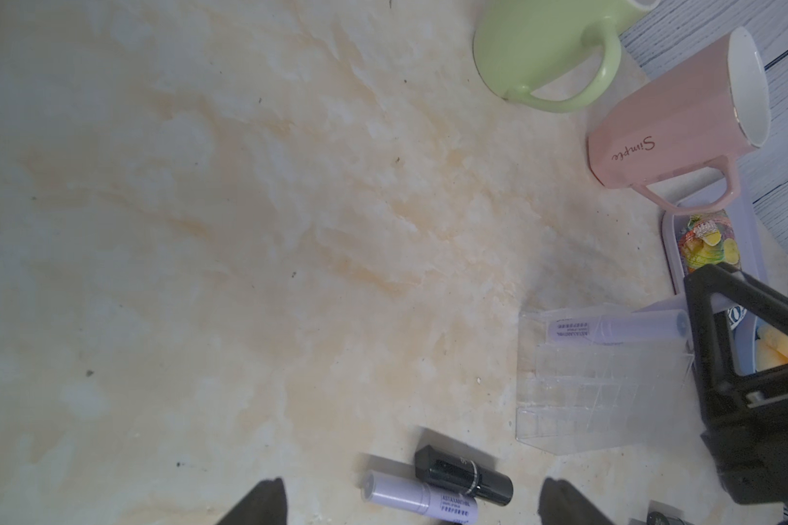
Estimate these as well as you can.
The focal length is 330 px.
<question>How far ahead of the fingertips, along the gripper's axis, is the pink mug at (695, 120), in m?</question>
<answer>About 0.206 metres.</answer>
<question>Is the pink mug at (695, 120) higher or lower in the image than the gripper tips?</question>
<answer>Higher.</answer>
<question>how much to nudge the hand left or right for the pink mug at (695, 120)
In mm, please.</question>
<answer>Right: 212 millimetres.</answer>
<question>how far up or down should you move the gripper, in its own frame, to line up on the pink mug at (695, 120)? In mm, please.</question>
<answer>Up: 93 millimetres.</answer>
